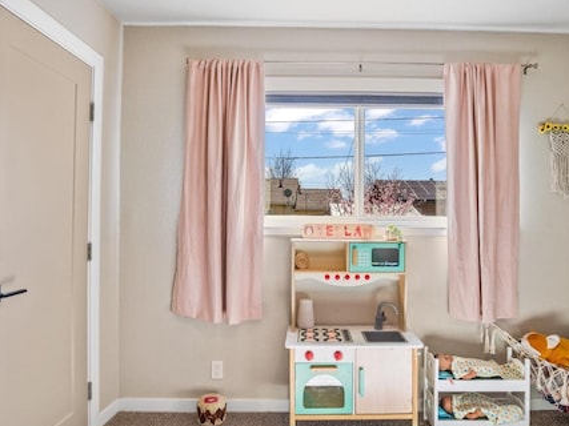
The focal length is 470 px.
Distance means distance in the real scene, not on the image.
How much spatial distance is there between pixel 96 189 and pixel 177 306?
2.79 ft

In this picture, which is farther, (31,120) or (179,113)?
(179,113)

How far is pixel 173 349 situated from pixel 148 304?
0.33 meters

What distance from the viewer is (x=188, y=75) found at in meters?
2.93

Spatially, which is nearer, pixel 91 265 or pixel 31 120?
pixel 31 120

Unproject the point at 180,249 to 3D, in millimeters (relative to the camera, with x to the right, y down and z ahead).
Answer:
(-633, 224, 2926)

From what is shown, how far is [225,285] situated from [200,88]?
4.01ft

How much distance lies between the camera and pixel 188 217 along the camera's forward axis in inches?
114

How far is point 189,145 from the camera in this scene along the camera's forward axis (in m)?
2.90

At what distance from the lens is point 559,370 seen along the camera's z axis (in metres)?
2.40

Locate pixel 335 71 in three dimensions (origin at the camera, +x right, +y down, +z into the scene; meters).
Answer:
(0.33, -0.91, 2.97)

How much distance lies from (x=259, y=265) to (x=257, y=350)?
22.3 inches

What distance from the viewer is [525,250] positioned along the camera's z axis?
289 cm

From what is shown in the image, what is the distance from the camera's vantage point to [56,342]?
2.39m

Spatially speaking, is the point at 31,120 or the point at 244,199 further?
the point at 244,199

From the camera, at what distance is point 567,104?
287cm

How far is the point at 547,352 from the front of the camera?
8.46 ft

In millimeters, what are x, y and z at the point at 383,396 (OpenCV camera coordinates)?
(540, 998, 2525)

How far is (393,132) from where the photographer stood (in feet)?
9.97

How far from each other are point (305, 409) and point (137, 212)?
1570mm

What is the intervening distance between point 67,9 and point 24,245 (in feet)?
3.87
